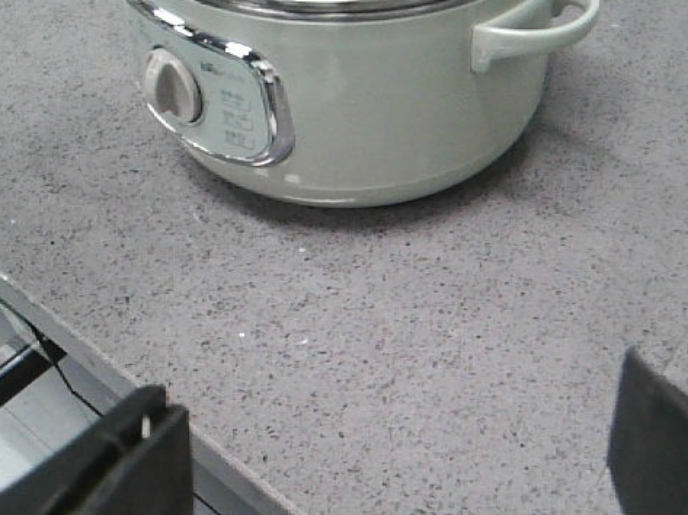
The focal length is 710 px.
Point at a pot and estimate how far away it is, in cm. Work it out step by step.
Location: (310, 99)
Endpoints: (134, 54), (547, 54)
Size in the image = 547 - 134 = 413 px
Actual size ≈ 21.3 cm
Distance from the camera = focal length * actual size / size in the image = 710 * 21.3 / 413 = 36.6 cm
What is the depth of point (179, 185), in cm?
43.7
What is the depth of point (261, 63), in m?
0.328
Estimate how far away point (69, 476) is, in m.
0.085
